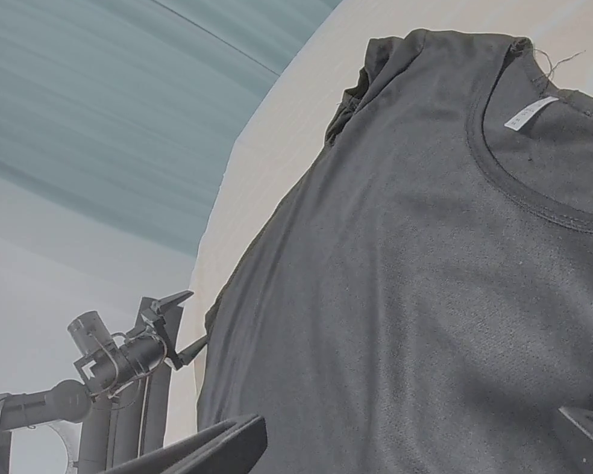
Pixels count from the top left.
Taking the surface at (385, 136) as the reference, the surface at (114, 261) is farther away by 2017 millimetres.
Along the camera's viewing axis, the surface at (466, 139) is 185 millimetres out.
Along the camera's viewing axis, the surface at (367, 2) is 652 millimetres out.
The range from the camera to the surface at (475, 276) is 143 millimetres.
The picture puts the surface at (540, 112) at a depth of 134 millimetres.
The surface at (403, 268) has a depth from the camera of 195 millimetres.
